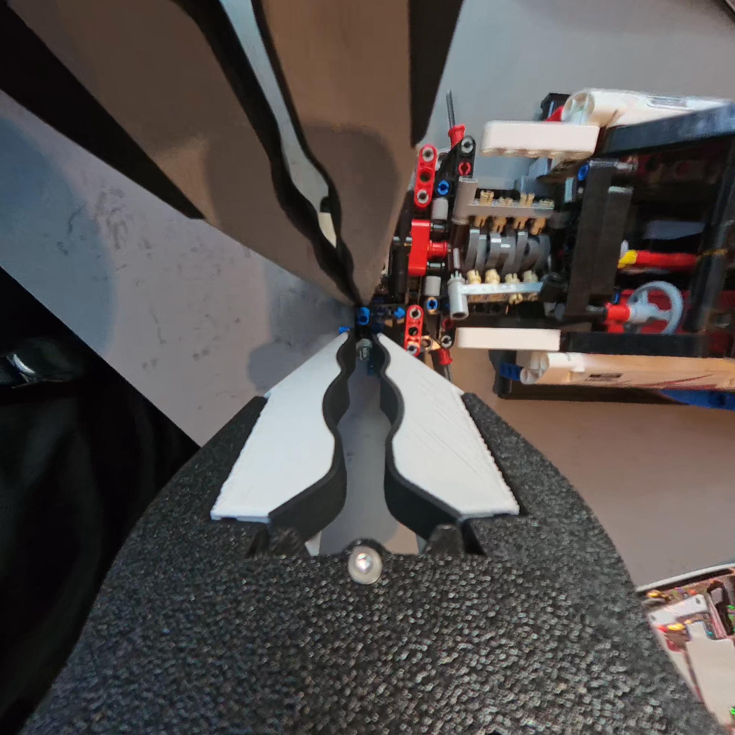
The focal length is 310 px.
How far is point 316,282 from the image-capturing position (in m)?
0.10

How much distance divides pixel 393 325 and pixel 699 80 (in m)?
0.18

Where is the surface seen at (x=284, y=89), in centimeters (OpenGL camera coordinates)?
(-1.6, 5.4, -6.0)

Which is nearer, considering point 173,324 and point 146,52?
point 146,52

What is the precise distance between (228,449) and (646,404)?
21.2 cm

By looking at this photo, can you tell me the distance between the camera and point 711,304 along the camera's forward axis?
98mm

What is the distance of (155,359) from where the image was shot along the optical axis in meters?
0.17

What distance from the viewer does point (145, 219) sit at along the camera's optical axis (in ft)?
0.52

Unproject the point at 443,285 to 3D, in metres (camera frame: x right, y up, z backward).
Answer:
(0.035, 0.038, -0.141)

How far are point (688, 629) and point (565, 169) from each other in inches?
11.22

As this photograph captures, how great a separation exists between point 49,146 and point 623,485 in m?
0.36

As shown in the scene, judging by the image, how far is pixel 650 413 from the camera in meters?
0.17

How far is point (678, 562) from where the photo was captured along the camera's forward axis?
0.626 feet

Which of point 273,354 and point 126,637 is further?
point 273,354

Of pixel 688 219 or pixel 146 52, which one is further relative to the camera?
pixel 688 219

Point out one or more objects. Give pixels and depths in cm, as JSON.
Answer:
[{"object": "small grey pin", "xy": [362, 350], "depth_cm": 14.6}, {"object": "printed booklet", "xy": [696, 644], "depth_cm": 19.8}]

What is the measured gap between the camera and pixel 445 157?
0.13 meters

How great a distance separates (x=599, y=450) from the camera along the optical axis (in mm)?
179
